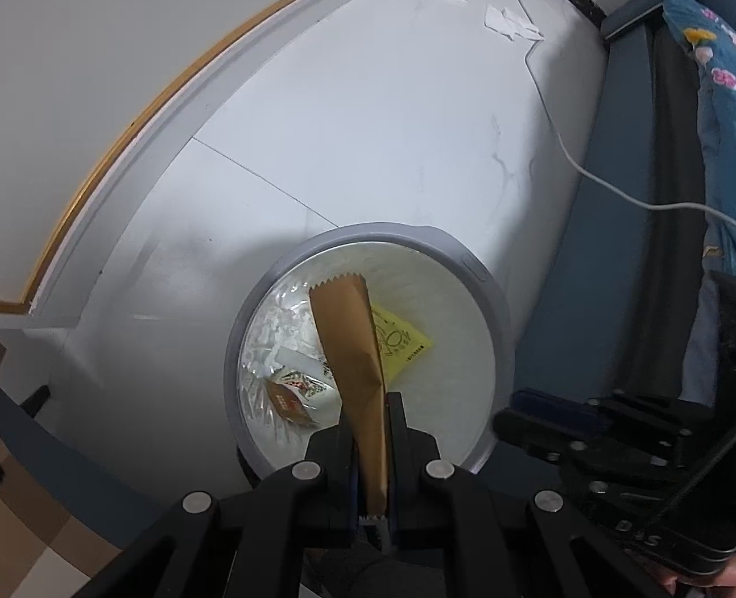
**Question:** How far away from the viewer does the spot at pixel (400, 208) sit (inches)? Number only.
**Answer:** 19.0

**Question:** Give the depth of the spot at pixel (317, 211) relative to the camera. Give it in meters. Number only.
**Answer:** 0.449

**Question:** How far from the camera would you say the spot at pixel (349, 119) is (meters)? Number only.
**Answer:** 0.472

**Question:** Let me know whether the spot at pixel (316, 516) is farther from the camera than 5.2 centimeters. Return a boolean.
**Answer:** True

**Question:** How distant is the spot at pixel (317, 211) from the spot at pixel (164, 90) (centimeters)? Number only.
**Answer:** 25.2

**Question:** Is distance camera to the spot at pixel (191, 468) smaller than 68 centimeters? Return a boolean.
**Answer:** True

